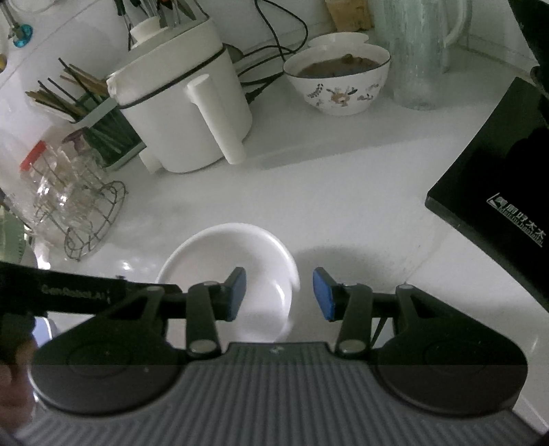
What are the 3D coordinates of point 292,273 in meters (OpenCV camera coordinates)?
(0.009, 0.038, 0.155)

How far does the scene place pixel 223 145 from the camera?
271 mm

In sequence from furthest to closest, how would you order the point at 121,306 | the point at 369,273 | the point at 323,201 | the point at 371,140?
the point at 371,140 > the point at 323,201 > the point at 369,273 > the point at 121,306

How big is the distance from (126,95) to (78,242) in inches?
10.88

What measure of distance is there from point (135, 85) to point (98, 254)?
0.244m

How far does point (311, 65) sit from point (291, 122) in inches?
4.23

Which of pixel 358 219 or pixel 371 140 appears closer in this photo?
pixel 358 219

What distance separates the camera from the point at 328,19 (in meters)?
0.593

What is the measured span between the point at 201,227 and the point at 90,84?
0.343 meters

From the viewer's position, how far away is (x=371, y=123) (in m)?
0.302

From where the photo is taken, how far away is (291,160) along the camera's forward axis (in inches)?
11.71

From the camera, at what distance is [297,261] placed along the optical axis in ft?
0.706

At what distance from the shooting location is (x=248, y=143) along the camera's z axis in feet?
1.131

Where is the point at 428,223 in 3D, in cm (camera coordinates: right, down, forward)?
(13.4, 1.1, 19.7)

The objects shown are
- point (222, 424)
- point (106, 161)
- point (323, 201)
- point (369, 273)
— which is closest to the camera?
point (222, 424)

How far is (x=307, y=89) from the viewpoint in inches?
11.16

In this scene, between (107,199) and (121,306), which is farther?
(107,199)

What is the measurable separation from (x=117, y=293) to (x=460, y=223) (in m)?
0.256

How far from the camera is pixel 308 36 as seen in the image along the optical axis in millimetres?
597

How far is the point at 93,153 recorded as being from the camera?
0.350 metres

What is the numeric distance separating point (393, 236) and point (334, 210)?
0.062m

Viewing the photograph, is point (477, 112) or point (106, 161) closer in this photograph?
point (477, 112)

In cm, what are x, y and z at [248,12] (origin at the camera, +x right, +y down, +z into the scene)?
(-7.6, -49.5, 47.9)
